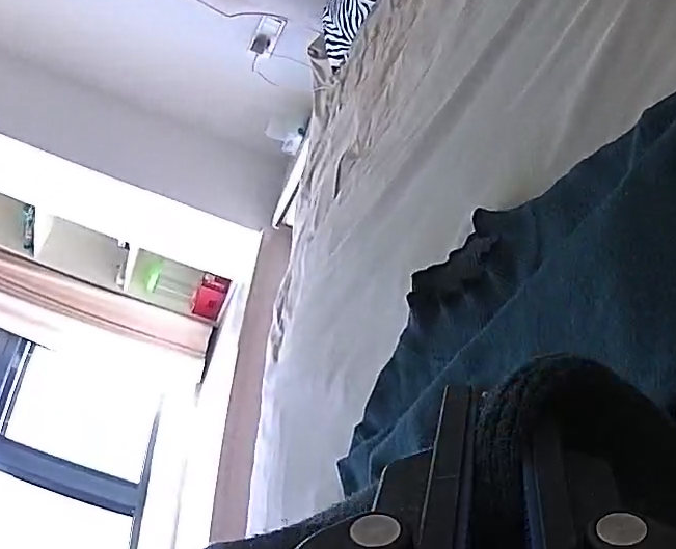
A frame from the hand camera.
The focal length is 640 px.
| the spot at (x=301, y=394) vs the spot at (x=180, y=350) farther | the spot at (x=180, y=350) |
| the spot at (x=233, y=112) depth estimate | 7.9 feet |
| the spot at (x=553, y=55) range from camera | 1.5 feet |
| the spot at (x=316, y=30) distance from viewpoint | 6.3 feet |
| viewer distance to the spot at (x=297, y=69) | 7.2 feet |
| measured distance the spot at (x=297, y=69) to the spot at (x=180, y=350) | 4.4 feet |
